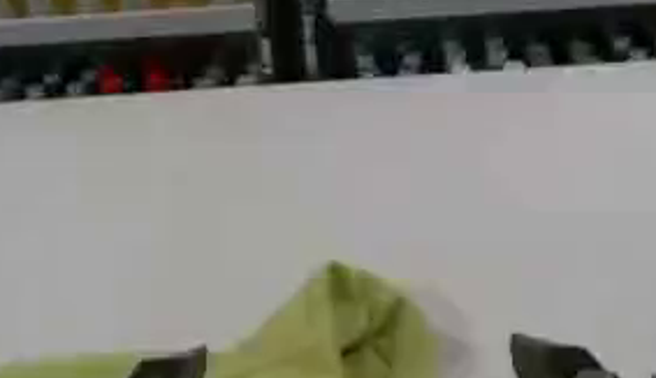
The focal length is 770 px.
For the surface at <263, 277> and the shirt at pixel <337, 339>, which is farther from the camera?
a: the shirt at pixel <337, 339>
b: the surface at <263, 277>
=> b: the surface at <263, 277>
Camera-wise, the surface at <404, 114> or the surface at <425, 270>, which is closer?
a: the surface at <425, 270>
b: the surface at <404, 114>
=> a: the surface at <425, 270>
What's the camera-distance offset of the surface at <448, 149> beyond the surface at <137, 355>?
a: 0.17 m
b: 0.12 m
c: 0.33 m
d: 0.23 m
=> a: 0.17 m
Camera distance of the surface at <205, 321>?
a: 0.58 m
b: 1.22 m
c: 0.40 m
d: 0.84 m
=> c: 0.40 m
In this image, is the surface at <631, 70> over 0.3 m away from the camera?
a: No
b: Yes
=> b: Yes
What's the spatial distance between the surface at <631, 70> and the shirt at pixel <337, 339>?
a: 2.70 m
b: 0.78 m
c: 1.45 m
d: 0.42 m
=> d: 0.42 m
